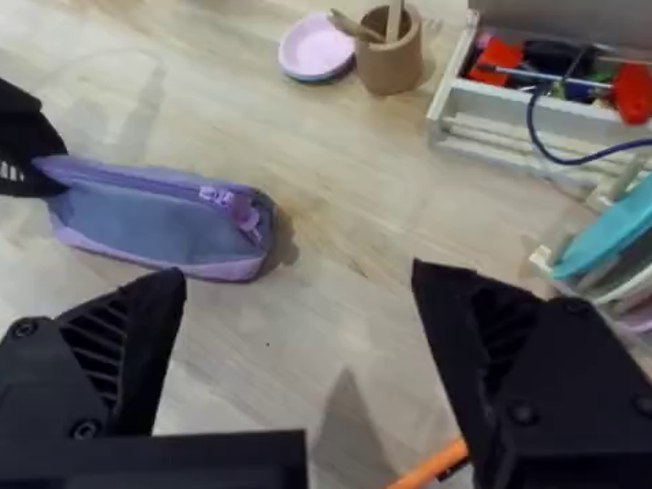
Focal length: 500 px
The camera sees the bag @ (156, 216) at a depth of 0.374 meters.
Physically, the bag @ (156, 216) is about 0.183 meters in length.
